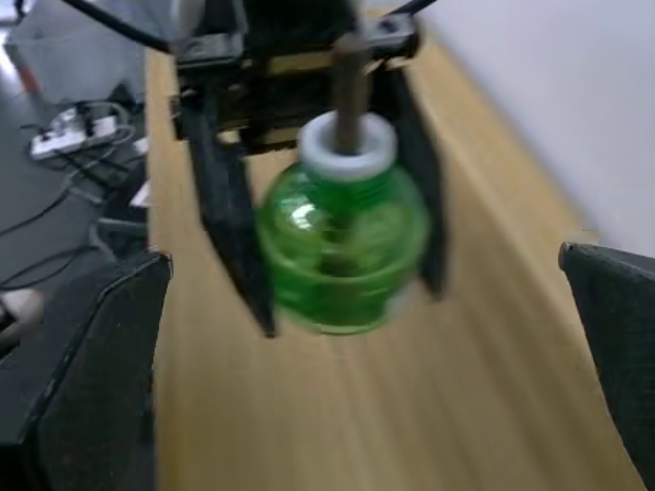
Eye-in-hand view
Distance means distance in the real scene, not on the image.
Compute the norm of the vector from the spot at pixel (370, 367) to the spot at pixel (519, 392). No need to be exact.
8 cm

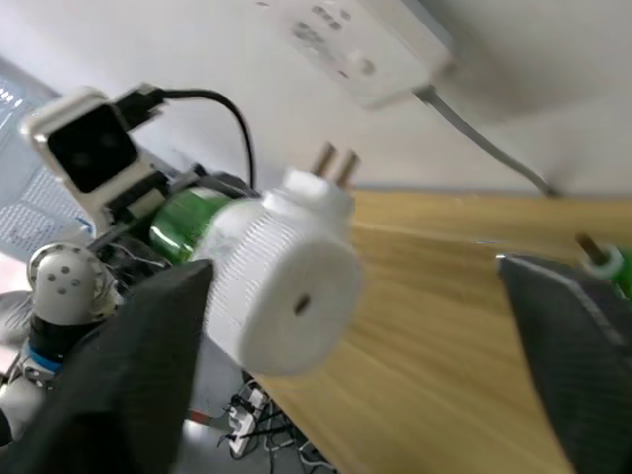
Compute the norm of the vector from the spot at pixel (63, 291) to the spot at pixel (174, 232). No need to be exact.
17 cm

